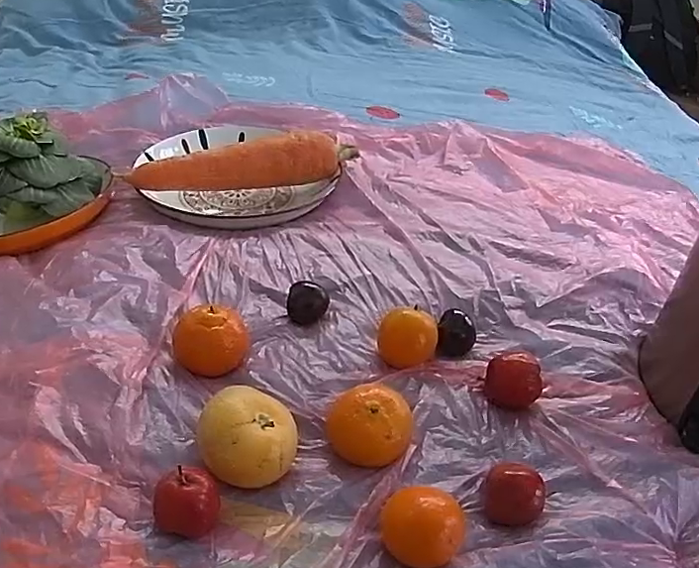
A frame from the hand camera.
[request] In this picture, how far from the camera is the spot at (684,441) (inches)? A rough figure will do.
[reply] 13 in
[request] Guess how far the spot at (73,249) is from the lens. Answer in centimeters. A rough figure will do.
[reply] 44 cm
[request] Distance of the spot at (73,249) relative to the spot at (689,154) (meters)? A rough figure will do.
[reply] 0.90 m
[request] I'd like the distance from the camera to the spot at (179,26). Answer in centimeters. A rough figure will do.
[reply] 108 cm
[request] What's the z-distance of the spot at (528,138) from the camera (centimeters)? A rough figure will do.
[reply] 69 cm
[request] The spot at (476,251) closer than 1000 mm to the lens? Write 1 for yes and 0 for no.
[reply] 1
